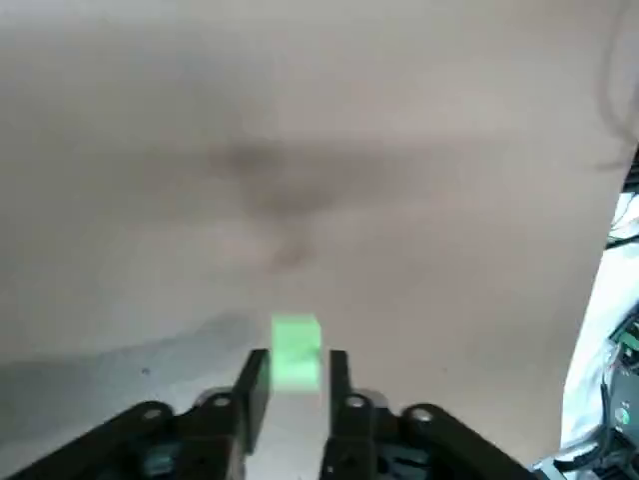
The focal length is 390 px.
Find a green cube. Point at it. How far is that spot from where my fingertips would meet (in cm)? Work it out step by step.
Where the fingertips would meet: pixel (300, 371), depth ≈ 15.6 cm
Green cube: pixel (296, 345), depth ≈ 15.0 cm
Forward = object depth - fingertip depth = 15.0 - 15.6 = -0.6 cm
Right of the fingertips ≈ -0.1 cm
Down from the fingertips ≈ -1.2 cm
Total distance = sqrt(forward^2 + right^2 + down^2) = sqrt((-0.6)^2 + (-0.1)^2 + (-1.2)^2) = 1.3 cm
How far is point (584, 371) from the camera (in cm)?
33.2
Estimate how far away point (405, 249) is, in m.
0.21
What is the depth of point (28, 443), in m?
0.19
